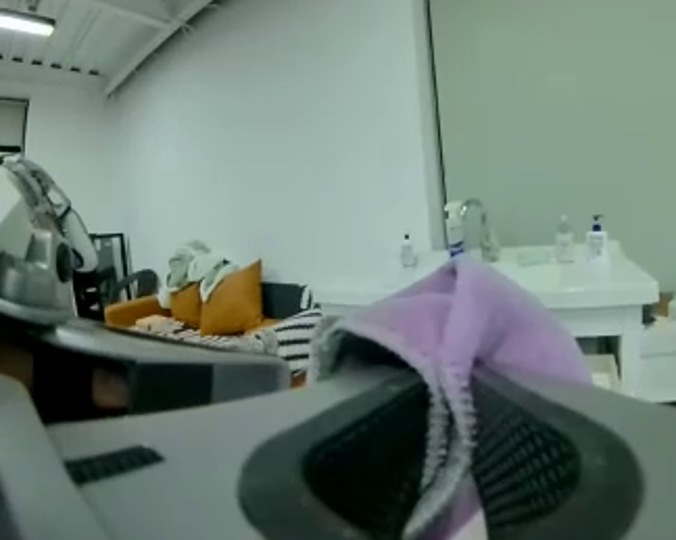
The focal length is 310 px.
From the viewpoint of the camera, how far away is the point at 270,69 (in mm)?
1717

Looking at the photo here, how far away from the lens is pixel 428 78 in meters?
1.270

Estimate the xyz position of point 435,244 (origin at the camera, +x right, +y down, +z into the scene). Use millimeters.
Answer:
(415, -102, 1333)

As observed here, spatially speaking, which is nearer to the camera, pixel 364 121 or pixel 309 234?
pixel 364 121

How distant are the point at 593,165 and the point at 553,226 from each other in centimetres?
32.8

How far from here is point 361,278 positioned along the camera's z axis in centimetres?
119.6

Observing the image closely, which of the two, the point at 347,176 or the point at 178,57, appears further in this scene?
the point at 178,57

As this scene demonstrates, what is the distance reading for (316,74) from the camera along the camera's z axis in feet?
4.967

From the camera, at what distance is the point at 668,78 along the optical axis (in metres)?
0.660

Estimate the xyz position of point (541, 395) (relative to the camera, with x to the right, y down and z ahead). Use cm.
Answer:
(5.2, 3.7, 7.3)

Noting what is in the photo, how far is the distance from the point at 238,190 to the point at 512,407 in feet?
6.982

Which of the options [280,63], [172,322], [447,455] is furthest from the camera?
[172,322]

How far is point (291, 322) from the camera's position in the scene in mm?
1506

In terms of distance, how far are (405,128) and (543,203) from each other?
0.710 meters

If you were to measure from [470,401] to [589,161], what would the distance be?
1411 millimetres

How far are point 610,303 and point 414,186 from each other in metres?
0.928

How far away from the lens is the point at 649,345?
847mm

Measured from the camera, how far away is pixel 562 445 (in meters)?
0.057

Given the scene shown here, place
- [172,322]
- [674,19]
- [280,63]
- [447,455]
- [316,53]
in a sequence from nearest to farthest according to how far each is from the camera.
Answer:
[447,455] → [674,19] → [316,53] → [280,63] → [172,322]

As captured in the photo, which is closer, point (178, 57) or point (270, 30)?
point (270, 30)

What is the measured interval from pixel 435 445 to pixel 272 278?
1.908 metres

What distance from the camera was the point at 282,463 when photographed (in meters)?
0.064

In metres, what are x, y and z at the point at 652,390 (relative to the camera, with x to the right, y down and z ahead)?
(1.202, 0.593, 0.867)
